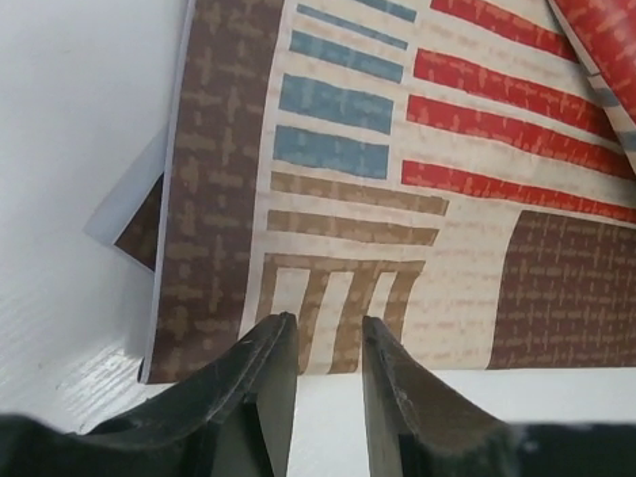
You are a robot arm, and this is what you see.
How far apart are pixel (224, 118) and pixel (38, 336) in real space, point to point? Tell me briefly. About 0.088 metres.
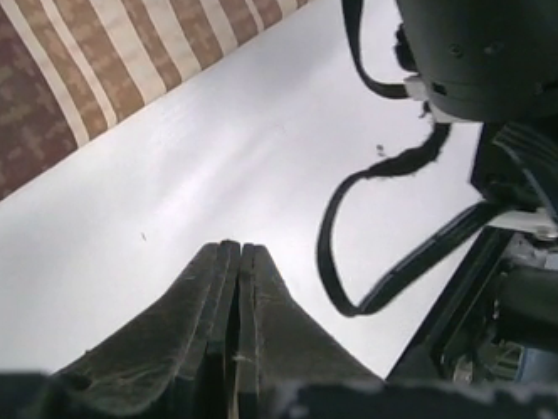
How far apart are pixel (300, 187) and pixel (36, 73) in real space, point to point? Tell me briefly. About 0.152 metres.
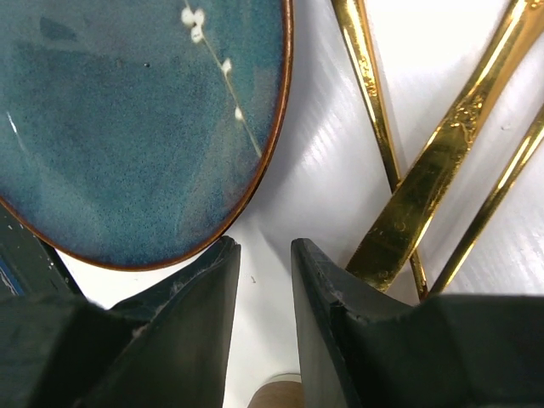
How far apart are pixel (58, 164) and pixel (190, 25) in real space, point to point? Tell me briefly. About 0.112 metres.
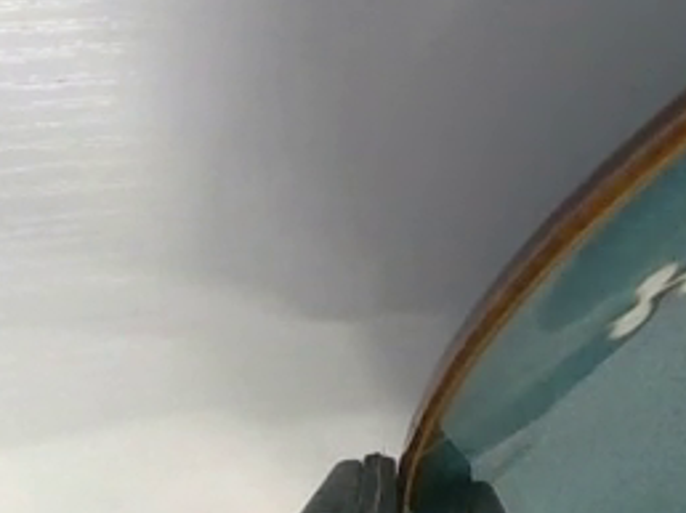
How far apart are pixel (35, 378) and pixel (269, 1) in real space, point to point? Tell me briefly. About 0.085 metres.
